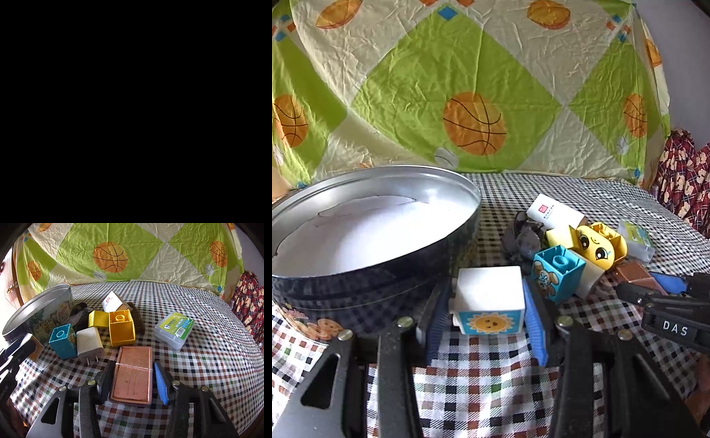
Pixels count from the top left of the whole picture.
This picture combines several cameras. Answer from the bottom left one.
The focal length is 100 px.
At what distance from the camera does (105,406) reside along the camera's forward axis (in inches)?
3.48

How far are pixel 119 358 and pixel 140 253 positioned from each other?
0.429 m

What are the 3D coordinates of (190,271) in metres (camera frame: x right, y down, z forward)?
(0.268, -0.309, 0.347)

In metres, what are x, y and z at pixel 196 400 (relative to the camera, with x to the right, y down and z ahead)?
(0.048, 0.049, 0.055)

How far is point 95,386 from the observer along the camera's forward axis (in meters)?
0.069

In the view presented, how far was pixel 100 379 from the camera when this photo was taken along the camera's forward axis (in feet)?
0.255

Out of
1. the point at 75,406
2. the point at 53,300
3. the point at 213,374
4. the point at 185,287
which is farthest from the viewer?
the point at 185,287

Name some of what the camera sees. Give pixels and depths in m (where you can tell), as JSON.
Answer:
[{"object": "clear floss-pick box", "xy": [175, 330]}, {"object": "copper-coloured flat case", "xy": [133, 372], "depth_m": 0.102}, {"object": "checked worktop", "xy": [206, 372], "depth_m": 0.114}, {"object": "white charger plug", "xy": [89, 343], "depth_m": 0.127}]

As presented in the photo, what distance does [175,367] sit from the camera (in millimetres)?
124

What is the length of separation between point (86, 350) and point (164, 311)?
0.625ft

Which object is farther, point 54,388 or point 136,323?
point 136,323

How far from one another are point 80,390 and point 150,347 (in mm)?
94

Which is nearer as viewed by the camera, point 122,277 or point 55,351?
point 55,351

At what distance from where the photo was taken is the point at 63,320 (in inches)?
7.11

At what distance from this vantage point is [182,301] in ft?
0.936

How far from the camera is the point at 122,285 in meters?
0.379

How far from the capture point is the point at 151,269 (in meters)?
0.373

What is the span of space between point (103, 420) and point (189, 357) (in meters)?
0.143
